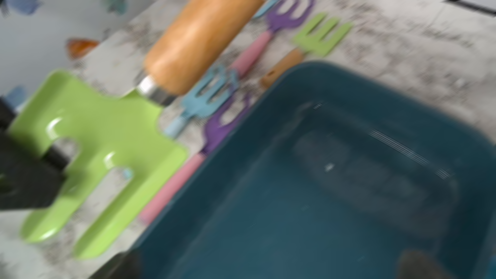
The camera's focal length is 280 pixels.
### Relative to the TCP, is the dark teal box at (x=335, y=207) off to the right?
Yes.

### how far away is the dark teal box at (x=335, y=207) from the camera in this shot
13 in.

